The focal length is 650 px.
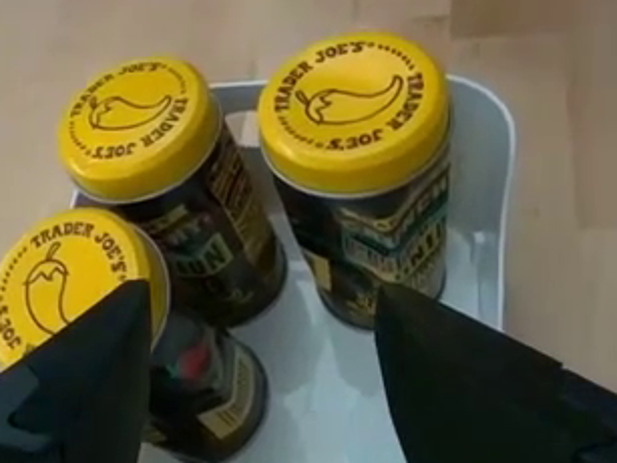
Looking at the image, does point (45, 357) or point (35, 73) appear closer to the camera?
point (45, 357)

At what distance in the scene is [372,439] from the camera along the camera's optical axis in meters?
0.236

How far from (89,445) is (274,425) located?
183mm

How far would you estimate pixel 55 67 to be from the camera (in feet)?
1.188

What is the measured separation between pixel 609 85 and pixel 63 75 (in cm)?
27.4

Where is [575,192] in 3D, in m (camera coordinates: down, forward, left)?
(-0.016, 0.272, -0.101)

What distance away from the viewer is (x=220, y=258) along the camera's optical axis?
22.0 cm

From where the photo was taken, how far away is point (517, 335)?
250 mm

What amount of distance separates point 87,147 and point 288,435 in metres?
0.128

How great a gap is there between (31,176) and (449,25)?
224 millimetres

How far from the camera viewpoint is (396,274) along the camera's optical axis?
20.9 cm

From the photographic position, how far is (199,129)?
0.583 ft

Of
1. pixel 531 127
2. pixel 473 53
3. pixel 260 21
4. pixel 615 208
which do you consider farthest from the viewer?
pixel 260 21

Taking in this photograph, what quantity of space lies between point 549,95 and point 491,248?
0.102 m

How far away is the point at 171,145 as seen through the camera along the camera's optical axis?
173 millimetres

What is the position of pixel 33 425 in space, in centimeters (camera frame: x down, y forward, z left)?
(1.8, 5.8, 2.6)

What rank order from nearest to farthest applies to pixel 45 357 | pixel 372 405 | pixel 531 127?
pixel 45 357, pixel 372 405, pixel 531 127

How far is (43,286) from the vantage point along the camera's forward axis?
0.519 ft

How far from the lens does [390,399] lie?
104 mm

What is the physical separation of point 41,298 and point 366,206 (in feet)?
0.282

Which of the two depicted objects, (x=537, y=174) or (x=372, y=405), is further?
(x=537, y=174)

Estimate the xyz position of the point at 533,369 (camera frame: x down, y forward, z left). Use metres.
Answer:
(0.015, 0.079, -0.025)

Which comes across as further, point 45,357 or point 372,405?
point 372,405
